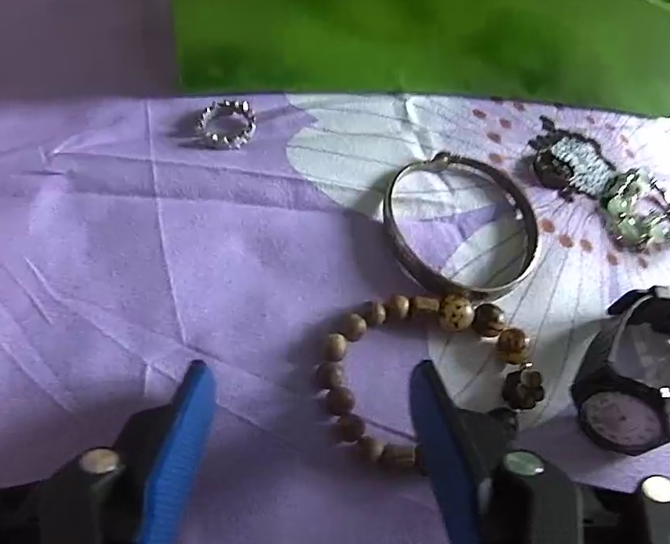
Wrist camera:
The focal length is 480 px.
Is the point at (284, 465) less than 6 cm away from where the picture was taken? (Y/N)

N.

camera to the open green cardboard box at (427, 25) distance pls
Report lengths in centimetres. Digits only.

16.0

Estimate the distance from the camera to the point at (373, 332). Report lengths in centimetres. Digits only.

14.5

